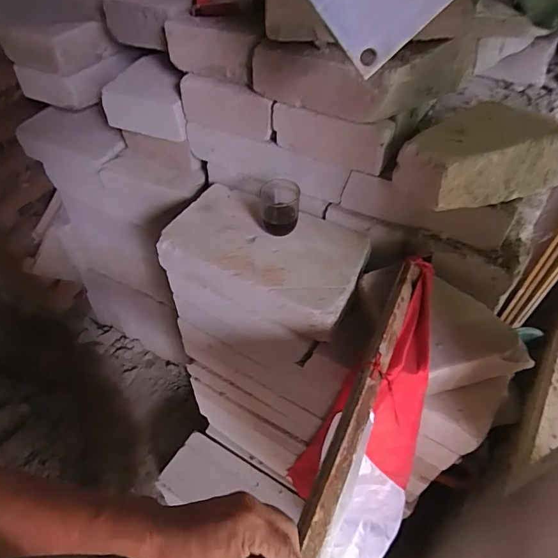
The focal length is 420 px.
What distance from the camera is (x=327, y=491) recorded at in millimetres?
410

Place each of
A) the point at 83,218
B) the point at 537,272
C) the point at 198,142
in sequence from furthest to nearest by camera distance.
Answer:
1. the point at 83,218
2. the point at 537,272
3. the point at 198,142

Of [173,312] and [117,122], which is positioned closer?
[117,122]

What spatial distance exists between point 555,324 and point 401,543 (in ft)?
2.40

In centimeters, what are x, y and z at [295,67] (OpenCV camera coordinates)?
(1.6, -29.1, 64.2)

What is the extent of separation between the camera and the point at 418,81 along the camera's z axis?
629mm

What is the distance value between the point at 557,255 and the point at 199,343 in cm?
78.4

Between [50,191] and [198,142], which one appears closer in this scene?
[198,142]

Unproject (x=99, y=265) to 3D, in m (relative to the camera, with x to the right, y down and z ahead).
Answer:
(-0.622, -0.039, 1.379)

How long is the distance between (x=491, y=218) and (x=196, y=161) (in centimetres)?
55.9

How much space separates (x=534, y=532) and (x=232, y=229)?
0.66 m

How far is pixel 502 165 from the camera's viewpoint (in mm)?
599

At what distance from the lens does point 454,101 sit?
0.84 m

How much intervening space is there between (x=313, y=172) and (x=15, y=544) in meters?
0.66

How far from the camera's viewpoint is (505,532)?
69.0 centimetres

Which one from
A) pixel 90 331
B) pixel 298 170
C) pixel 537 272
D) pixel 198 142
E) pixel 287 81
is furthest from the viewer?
pixel 90 331

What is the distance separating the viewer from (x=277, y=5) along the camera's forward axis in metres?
0.60

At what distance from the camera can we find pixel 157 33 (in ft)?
2.64

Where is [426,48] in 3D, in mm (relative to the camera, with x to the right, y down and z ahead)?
(187, -298, 628)

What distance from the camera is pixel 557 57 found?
91.1 centimetres

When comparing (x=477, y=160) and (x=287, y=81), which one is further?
(x=287, y=81)

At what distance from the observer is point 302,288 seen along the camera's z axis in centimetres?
66.2

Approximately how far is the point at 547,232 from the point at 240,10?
2.511 feet
